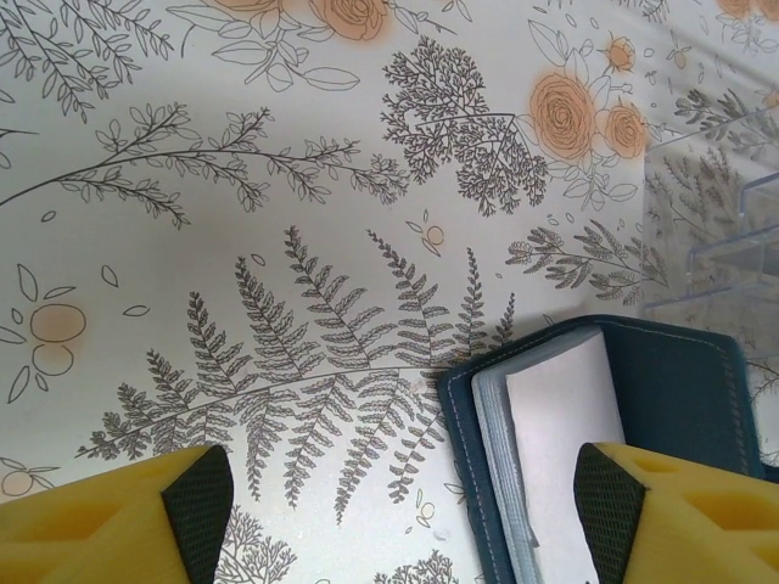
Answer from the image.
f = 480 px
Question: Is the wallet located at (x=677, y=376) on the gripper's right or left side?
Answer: right

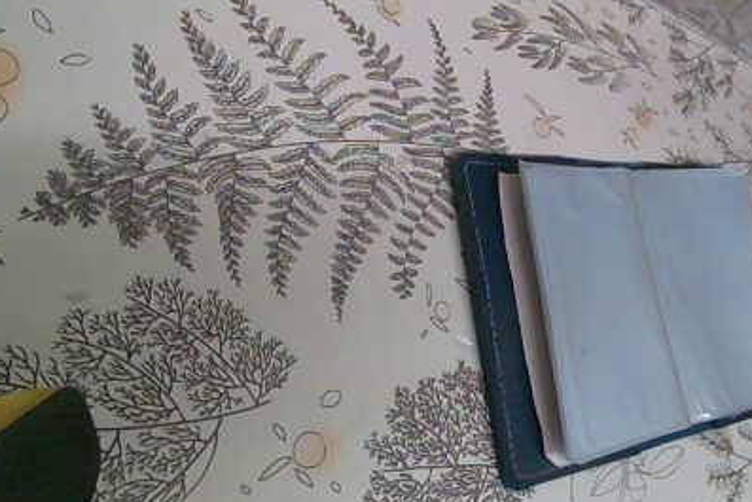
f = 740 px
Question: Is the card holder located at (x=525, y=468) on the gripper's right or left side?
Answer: right

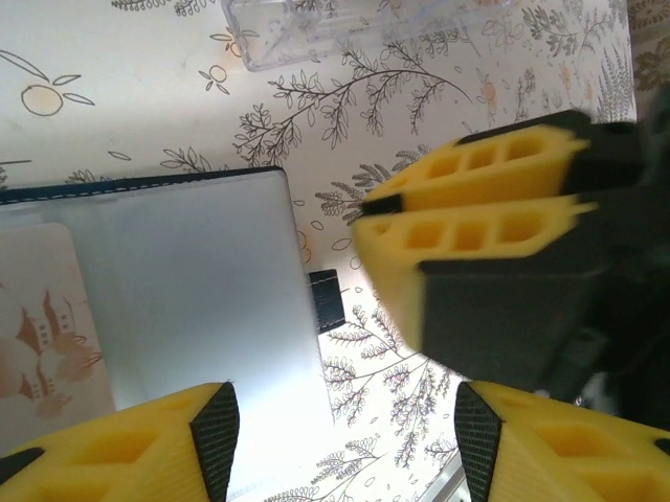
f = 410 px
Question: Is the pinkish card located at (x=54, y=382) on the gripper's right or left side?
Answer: left

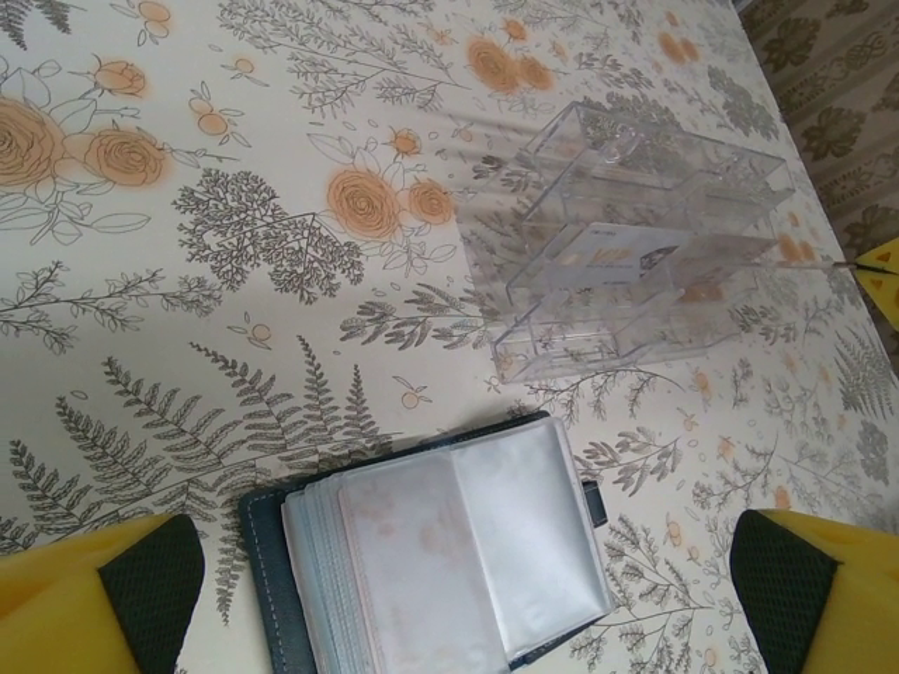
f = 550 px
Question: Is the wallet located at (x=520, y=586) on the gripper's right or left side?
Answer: right

